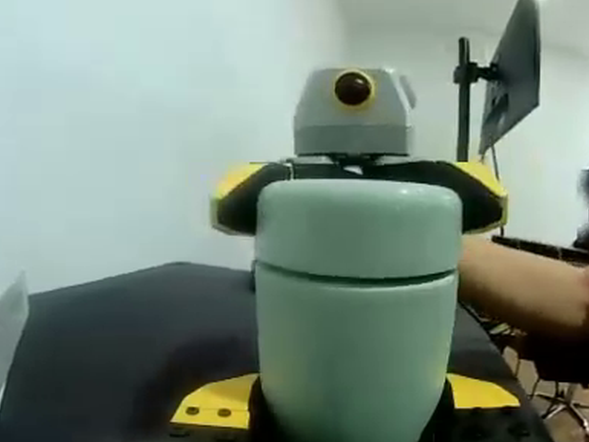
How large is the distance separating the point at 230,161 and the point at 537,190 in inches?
84.38

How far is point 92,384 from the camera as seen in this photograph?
0.22 m

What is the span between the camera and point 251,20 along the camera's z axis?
970 mm

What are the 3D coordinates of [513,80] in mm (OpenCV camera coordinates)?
(492, -340, 572)

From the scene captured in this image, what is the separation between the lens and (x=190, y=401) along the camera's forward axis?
0.09 metres

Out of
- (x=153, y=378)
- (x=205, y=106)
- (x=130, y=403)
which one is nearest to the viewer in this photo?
(x=130, y=403)

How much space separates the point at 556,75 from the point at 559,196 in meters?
0.98

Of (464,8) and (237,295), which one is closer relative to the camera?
(237,295)

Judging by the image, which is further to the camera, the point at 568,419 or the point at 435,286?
the point at 568,419

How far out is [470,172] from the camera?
101 mm

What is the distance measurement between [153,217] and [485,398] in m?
0.74

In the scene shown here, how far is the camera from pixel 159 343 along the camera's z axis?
0.33 meters

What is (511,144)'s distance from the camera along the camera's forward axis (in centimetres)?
190.9

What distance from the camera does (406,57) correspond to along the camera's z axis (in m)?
2.09

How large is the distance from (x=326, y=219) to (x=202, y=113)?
85.7 centimetres

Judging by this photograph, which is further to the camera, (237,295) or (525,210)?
(525,210)

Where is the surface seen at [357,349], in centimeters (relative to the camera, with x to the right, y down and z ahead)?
(1.4, 3.1, 7.2)

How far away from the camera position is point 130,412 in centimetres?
19.5

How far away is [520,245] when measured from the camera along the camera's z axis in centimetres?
57.5

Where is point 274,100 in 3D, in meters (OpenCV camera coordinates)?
(-0.090, -0.483, 1.236)

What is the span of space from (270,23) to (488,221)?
1.27 meters

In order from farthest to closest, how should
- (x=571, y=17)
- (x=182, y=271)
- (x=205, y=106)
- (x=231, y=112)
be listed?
1. (x=571, y=17)
2. (x=231, y=112)
3. (x=205, y=106)
4. (x=182, y=271)

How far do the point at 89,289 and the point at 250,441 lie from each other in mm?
543
